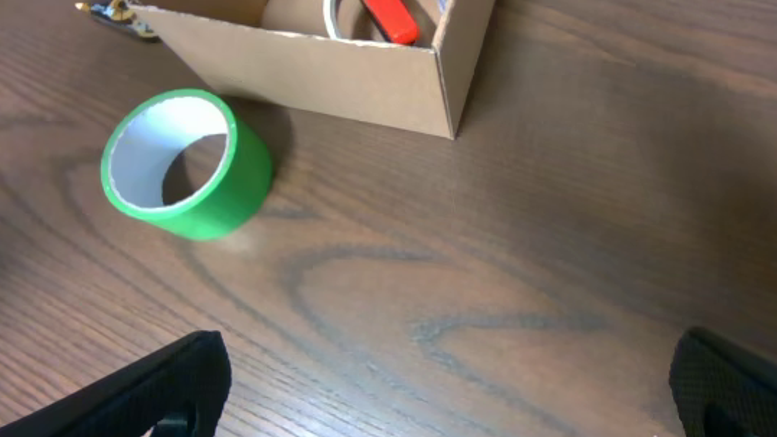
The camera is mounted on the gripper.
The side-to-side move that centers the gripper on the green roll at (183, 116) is 0.182 m to the left.
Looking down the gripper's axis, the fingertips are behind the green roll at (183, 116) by 0.239 m.
